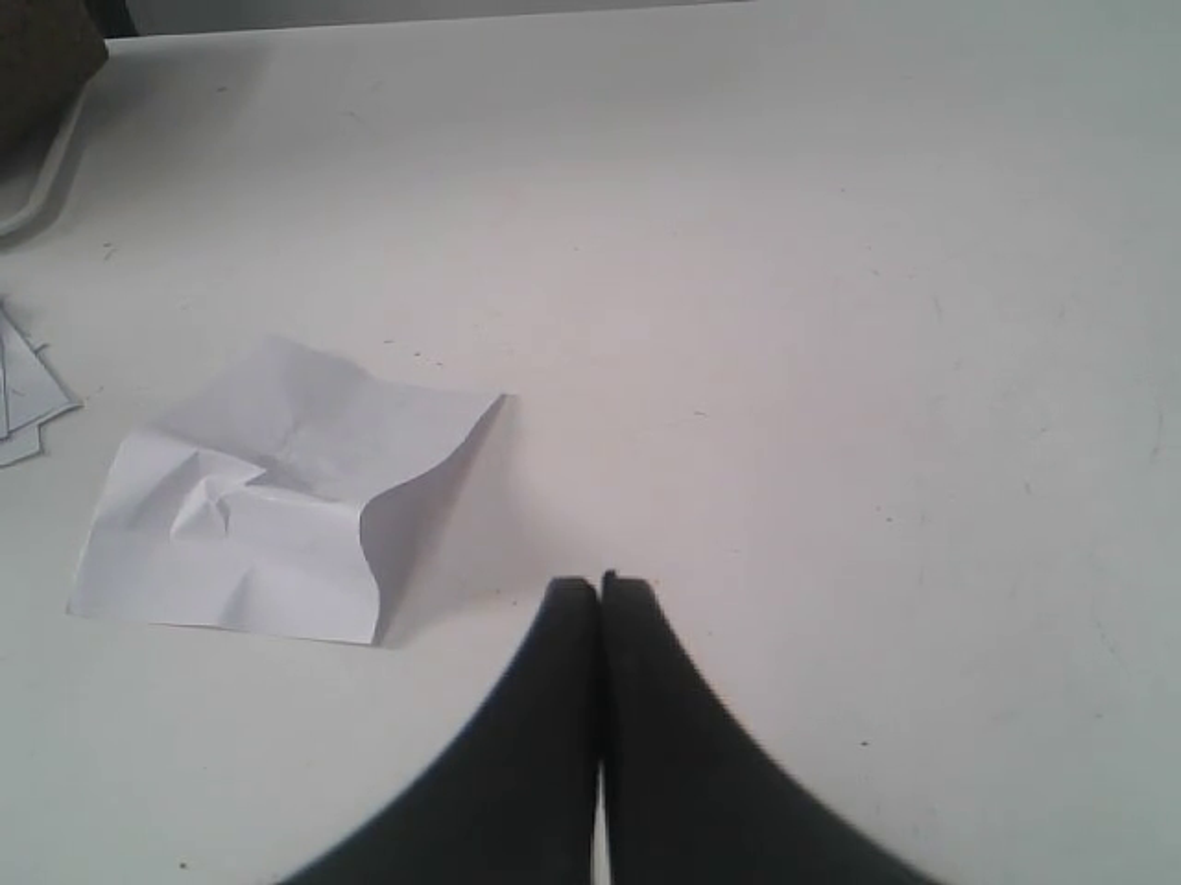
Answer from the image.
Question: The crumpled white paper sheet: how wide?
Answer: About 10.9 cm, judging by the image.

Question: From the camera, how far is the crumpled white paper sheet?
Answer: Depth: 29.0 cm.

